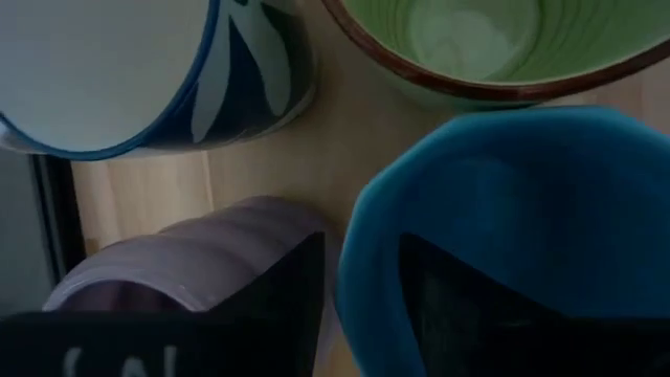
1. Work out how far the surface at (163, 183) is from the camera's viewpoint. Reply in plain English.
The camera is 22.9 centimeters from the surface at (163, 183).
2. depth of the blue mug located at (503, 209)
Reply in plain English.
Somewhere near 15.4 centimeters.
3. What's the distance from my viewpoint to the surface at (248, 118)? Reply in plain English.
12.1 centimeters from the camera.
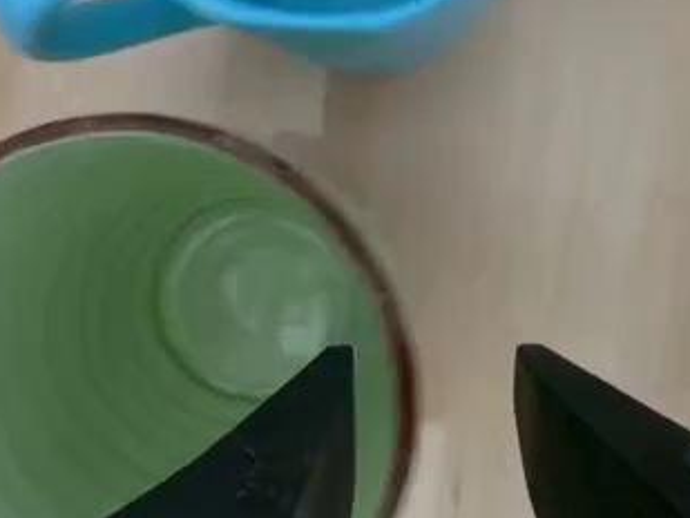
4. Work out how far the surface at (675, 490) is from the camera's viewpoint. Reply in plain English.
The camera is 6.3 centimeters from the surface at (675, 490).
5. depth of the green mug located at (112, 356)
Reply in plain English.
Somewhere near 18.3 centimeters.
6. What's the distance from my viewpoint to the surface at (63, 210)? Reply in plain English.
15.3 centimeters from the camera.
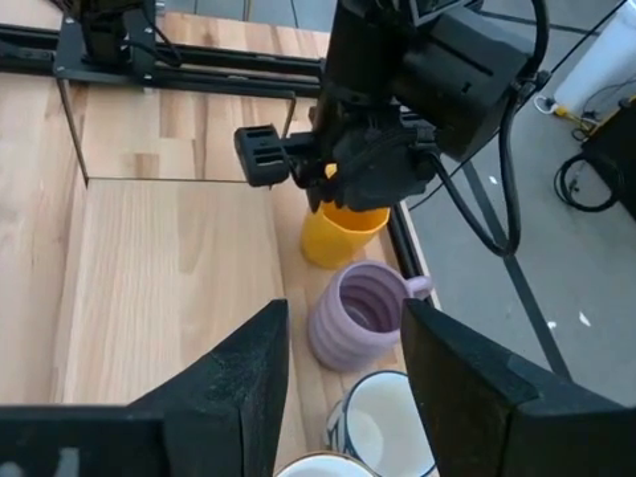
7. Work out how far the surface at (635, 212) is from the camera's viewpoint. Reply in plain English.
The camera is 210.0 centimeters from the surface at (635, 212).
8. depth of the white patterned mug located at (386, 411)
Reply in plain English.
Somewhere near 39.7 centimeters.
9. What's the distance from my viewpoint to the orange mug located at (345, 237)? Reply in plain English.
46.0 centimeters from the camera.
